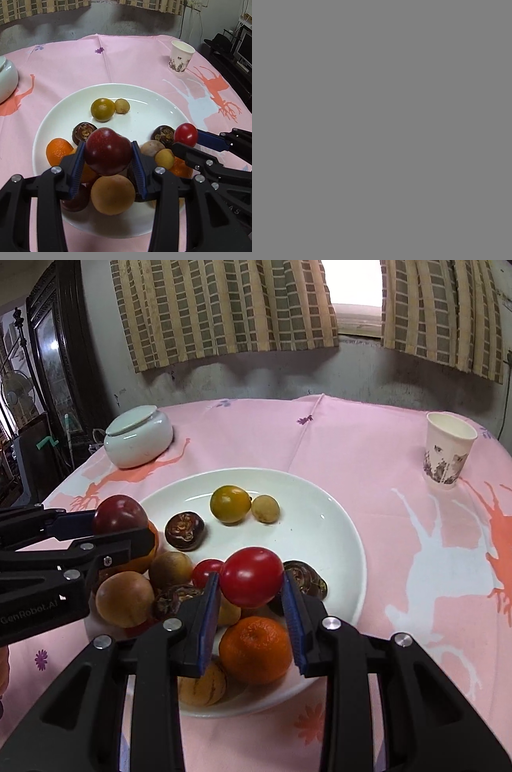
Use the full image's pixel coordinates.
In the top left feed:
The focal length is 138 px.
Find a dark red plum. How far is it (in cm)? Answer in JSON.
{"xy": [106, 151], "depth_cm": 9.6}
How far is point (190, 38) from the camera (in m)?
0.932
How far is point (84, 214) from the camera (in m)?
0.133
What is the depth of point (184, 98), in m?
0.289
